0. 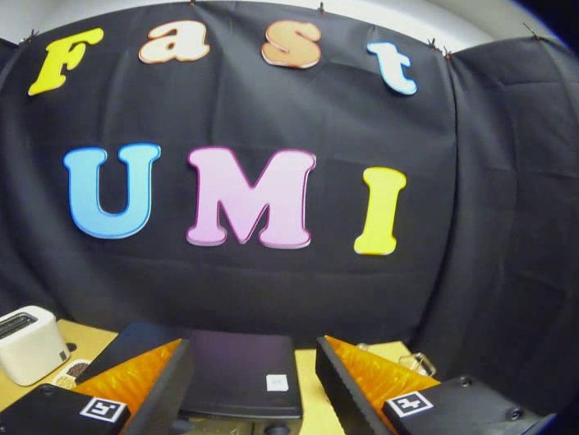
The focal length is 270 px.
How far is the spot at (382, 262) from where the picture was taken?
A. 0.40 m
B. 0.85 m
B. 0.85 m
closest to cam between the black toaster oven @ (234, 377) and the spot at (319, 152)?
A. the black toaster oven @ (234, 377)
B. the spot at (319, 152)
A. the black toaster oven @ (234, 377)
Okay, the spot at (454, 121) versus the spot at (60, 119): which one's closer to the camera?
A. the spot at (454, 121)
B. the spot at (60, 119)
B. the spot at (60, 119)
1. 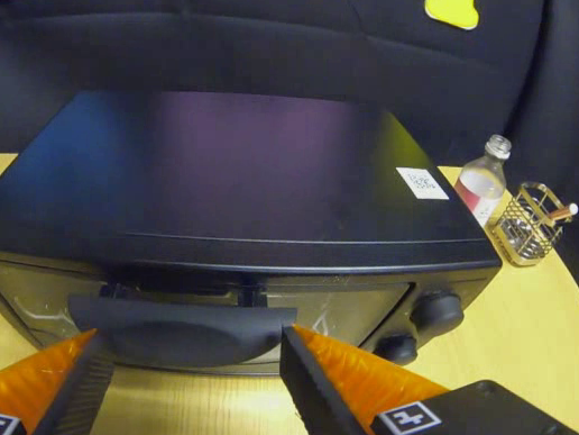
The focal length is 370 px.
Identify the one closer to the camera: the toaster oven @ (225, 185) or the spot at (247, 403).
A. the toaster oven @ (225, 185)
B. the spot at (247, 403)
A. the toaster oven @ (225, 185)
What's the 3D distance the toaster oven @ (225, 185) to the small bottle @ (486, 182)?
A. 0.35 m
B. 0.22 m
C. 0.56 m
A. 0.35 m
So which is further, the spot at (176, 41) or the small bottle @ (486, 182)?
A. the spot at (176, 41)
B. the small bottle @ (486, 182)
A. the spot at (176, 41)
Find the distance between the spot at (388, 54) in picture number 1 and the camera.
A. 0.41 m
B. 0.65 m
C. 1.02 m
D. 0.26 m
B. 0.65 m
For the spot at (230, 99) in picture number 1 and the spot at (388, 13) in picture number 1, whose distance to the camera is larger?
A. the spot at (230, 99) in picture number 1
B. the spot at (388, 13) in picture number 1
B. the spot at (388, 13) in picture number 1
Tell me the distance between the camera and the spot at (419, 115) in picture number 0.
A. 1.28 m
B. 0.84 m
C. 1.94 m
B. 0.84 m
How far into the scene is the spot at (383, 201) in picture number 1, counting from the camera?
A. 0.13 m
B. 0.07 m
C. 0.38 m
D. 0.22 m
D. 0.22 m
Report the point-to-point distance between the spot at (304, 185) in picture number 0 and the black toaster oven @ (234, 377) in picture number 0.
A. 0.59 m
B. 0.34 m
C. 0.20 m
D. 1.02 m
A. 0.59 m
